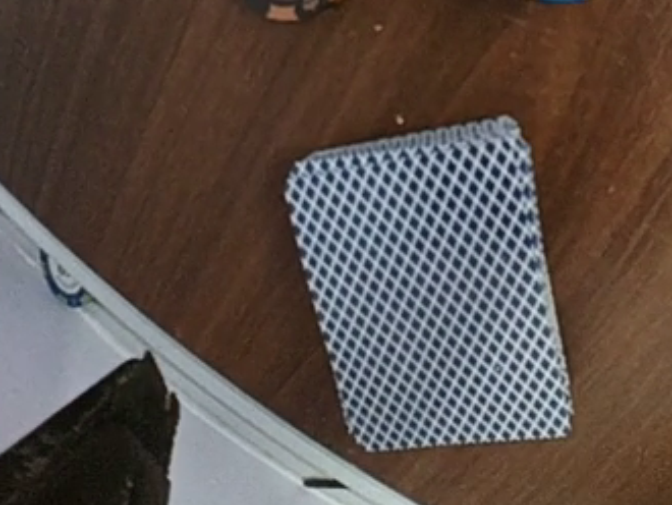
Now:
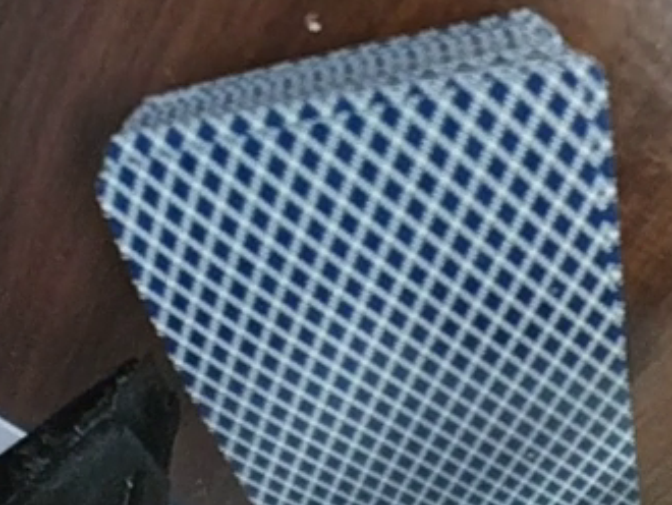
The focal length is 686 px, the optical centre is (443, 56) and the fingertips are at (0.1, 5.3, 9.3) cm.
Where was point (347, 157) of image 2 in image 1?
[403, 179]
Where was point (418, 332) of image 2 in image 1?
[435, 276]
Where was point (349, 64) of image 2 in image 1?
[414, 139]
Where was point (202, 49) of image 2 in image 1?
[344, 130]
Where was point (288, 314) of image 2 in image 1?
[370, 260]
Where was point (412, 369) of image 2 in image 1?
[430, 298]
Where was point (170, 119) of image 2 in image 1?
[324, 157]
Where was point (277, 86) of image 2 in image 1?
[378, 147]
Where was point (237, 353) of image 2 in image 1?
[342, 282]
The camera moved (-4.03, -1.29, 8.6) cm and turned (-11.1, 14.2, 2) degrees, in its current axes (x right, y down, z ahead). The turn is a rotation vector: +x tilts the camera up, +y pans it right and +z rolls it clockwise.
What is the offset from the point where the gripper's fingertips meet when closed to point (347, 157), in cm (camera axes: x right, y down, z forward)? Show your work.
Match in image 1: (403, 179)
Lens distortion: small
With the camera's turn undone = (403, 179) rotated by (11.1, -14.2, -2) degrees = (230, 51)
Disparity in x = 230 − 347 = -117 px
Pixels from centre = 230 − 443 = -213 px
Depth = (focal length × move right − pixels from centre × move ahead) ÷ disparity = (686 × (-4.03) − (-213) × 8.6) ÷ (-117) = (-2764.58 − (-1831.8)) ÷ (-117) = -932.78 ÷ (-117) = 8.0 cm
Right of the camera = (x − centre x) × depth ÷ focal length = (347 − 443) × 8.0 ÷ 686 = -1.1 cm
Down from the camera = (y − centre y) × depth ÷ focal length = (157 − 56) × 8.0 ÷ 686 = 1.2 cm
Offset = (right, down, depth) − fingertips = (-1.1, 1.2, 8.0) − (0.1, 5.3, 9.3) = (-1.2, -4.1, -1.3) cm
Would the fingertips close on that exact spot? no
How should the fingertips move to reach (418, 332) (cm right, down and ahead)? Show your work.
Match in image 1: (435, 276)
Lens distortion: large, but it mostly cancels out here
With the camera's turn undone = (435, 276) rotated by (11.1, -14.2, -2) degrees = (270, 144)
Disparity in y = 144 − 332 = -188 px
Pixels from centre = 144 − 56 = 88 px
Depth = (focal length × move down − pixels from centre × move ahead) ÷ disparity = (686 × (-1.29) − 88 × 8.6) ÷ (-188) = (-884.94 − 756.8) ÷ (-188) = -1641.74 ÷ (-188) = 8.7 cm
Right of the camera ≈ -0.3 cm
Down from the camera ≈ 3.7 cm
Offset = (right, down, depth) − fingertips = (-0.3, 3.7, 8.7) − (0.1, 5.3, 9.3) = (-0.4, -1.6, -0.6) cm
Would the fingertips close on that exact spot? maybe
